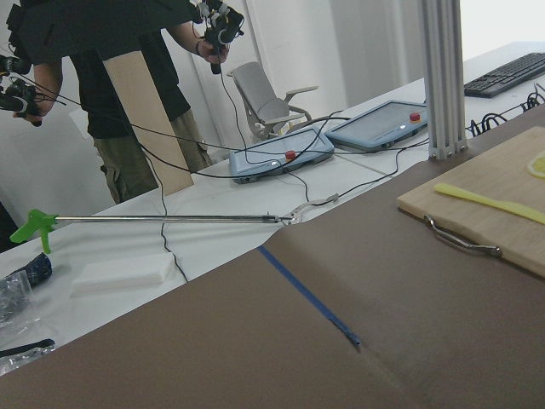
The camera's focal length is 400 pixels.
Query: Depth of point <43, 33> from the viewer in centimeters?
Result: 90.4
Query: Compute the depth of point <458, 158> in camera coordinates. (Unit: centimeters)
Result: 68.7
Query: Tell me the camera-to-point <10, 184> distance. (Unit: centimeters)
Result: 207.9
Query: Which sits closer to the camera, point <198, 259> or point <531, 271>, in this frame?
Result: point <531, 271>
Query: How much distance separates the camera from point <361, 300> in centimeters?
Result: 47.4
